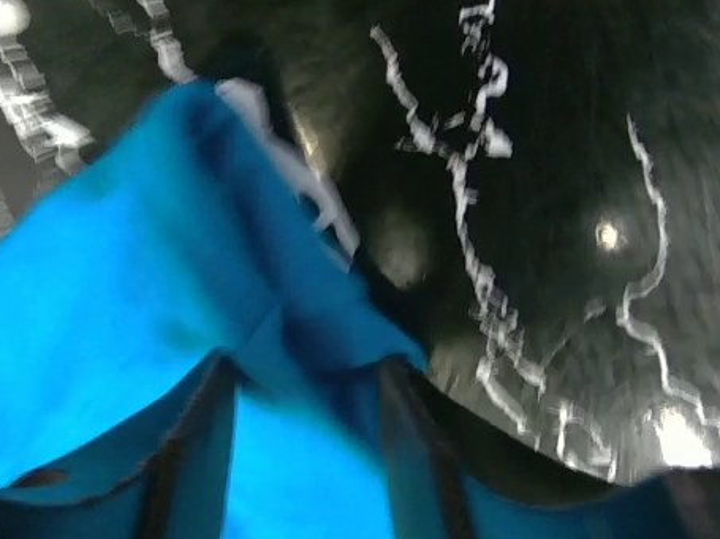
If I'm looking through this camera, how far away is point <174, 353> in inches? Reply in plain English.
Point <174, 353> sits about 5.6 in away.
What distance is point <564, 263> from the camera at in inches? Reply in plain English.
5.1 in from the camera.
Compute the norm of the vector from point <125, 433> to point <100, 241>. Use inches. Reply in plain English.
About 2.4 in.
